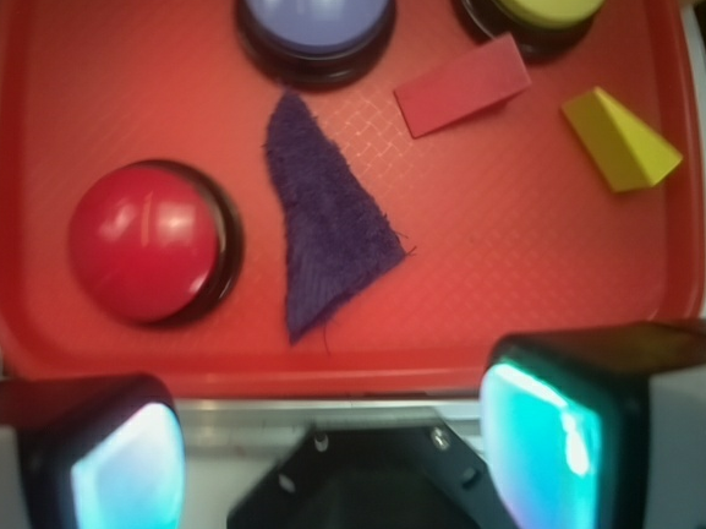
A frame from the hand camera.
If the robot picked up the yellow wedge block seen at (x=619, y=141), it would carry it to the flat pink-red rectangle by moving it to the left in the frame.
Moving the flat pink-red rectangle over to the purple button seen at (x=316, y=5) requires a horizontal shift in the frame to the left.
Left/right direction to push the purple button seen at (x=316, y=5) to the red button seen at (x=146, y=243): left.
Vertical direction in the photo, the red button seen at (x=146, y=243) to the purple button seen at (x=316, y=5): up.
